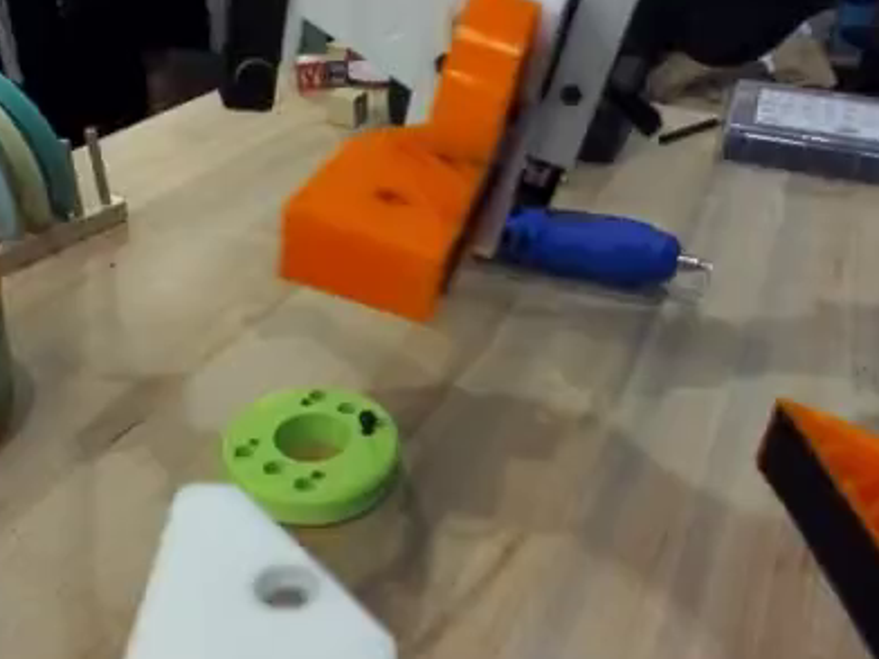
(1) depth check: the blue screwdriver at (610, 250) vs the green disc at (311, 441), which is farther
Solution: the blue screwdriver
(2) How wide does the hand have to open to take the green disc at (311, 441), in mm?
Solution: about 86 mm
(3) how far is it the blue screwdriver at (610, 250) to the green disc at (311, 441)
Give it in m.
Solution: about 0.27 m
